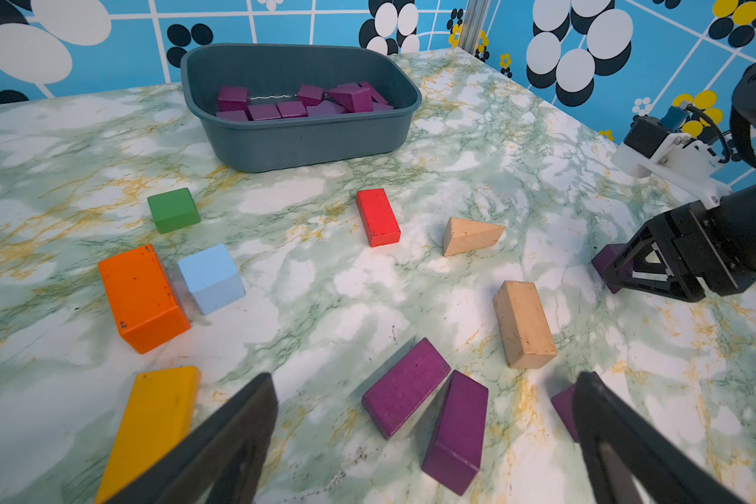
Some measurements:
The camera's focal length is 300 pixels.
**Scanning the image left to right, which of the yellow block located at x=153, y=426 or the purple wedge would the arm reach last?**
the purple wedge

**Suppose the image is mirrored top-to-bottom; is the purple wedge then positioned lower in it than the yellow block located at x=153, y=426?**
yes

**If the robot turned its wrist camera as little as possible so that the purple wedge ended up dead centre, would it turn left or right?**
right

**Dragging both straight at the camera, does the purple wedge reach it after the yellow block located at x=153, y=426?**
yes

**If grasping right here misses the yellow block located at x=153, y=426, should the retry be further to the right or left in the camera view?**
left

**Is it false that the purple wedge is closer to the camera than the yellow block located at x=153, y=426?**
yes

